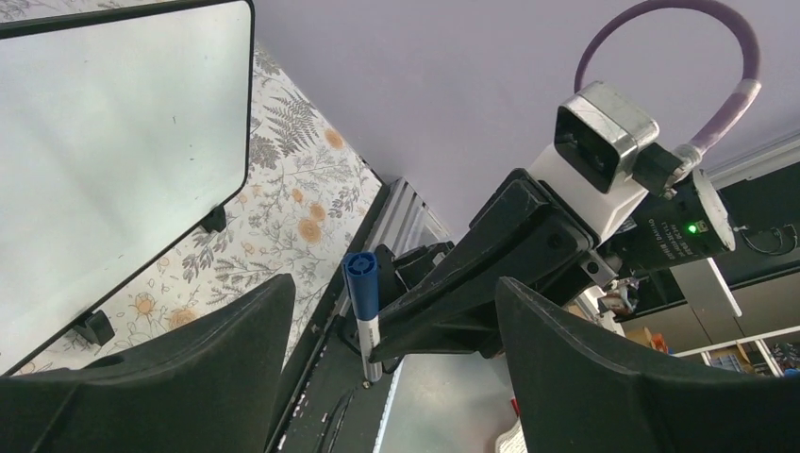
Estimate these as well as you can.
How far is it from the fingertips to the whiteboard seen at column 125, row 90?
~0.244 meters.
In this image, how far are the gripper's fingertips from the blue-capped marker?
~0.017 meters.
